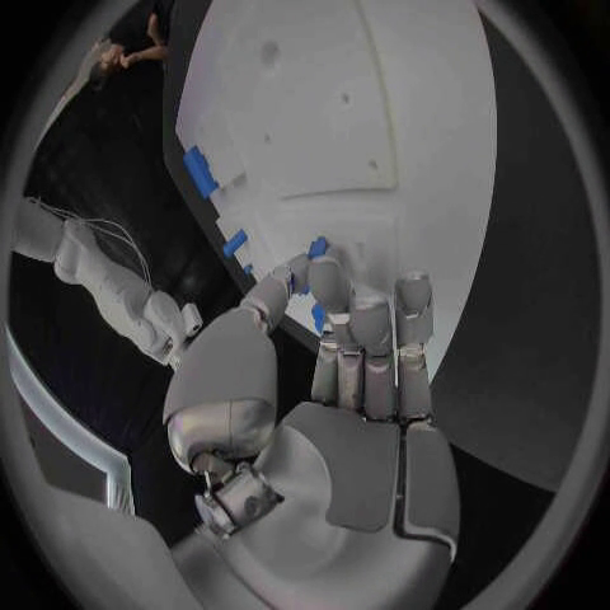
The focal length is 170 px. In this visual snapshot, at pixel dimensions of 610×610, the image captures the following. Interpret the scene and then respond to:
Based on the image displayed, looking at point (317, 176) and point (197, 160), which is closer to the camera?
point (317, 176)

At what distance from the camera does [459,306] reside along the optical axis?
0.093 m

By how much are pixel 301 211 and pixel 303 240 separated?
2.7cm

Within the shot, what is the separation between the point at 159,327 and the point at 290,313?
29.5 centimetres

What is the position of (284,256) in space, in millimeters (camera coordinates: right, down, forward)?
(-30, -51, 218)

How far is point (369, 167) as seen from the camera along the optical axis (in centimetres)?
7.8

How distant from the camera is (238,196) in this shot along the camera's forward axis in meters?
0.203

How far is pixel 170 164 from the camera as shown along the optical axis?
369 millimetres

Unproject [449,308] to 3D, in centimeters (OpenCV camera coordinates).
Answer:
(10.2, 0.1, 10.1)

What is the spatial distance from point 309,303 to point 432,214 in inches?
8.07

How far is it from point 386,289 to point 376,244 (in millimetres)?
33

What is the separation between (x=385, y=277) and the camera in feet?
0.398

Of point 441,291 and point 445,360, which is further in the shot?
point 445,360

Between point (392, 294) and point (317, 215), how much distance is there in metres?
0.077

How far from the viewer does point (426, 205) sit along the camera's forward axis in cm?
7.5

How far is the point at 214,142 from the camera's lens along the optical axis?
0.479 feet

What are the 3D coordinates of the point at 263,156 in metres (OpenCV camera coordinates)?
(-0.037, -0.100, 0.123)

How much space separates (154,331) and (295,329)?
34.8 cm

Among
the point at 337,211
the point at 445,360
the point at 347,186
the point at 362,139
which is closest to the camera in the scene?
the point at 362,139

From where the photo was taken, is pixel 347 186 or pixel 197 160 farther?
pixel 197 160

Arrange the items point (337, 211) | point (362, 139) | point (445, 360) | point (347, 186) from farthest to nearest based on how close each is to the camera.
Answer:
point (445, 360)
point (337, 211)
point (347, 186)
point (362, 139)

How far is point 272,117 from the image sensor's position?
0.298 feet

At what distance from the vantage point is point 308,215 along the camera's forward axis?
0.456 feet
